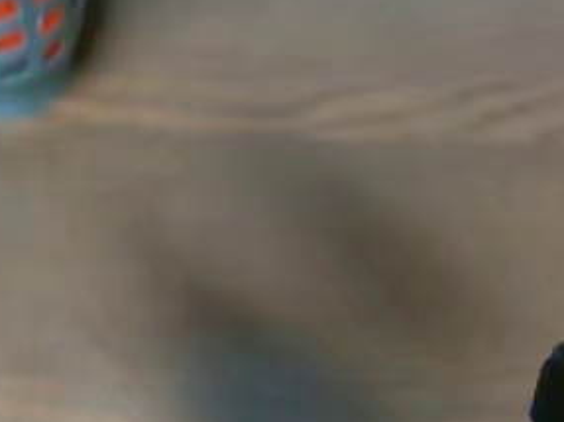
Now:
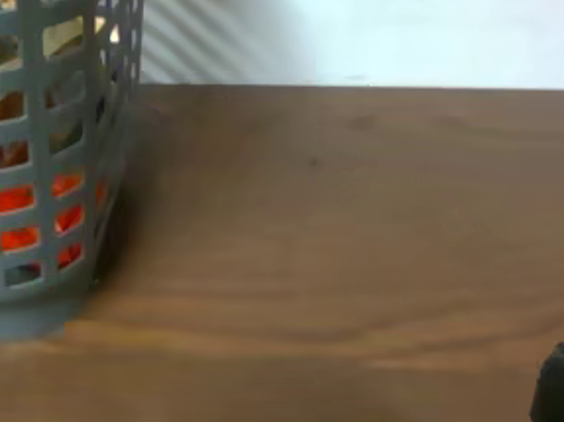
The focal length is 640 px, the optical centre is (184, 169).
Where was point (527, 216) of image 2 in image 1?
out of view
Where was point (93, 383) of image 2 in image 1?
[79, 152]
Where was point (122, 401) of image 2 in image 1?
[104, 166]
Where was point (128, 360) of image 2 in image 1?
[107, 132]
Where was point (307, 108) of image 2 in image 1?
out of view
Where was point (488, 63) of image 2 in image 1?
out of view
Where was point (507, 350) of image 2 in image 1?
[417, 120]
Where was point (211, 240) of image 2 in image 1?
[175, 21]
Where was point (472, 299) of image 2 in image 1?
[397, 76]
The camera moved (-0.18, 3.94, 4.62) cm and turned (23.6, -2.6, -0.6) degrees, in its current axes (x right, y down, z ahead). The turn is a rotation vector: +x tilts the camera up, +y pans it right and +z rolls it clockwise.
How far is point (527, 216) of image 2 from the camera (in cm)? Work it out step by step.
In image 1: out of view, so can't triangulate
Depth ~ 42.3 cm
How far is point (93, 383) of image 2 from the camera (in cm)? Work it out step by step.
In image 1: (79, 152)
Lens distortion: small
With the camera's turn undone = (79, 152) rotated by (-23.6, 2.6, 0.6) degrees = (101, 427)
Parallax in y = 427 - 383 = 44 px
Pixels from centre = 427 - 169 = 258 px
Depth = (focal length * move down - pixels from centre * move ahead) / parallax = (640 * 3.94 - 258 * 4.62) / 44 = (2521.6 - 1191.96) / 44 = 1329.64 / 44 = 30.2 cm
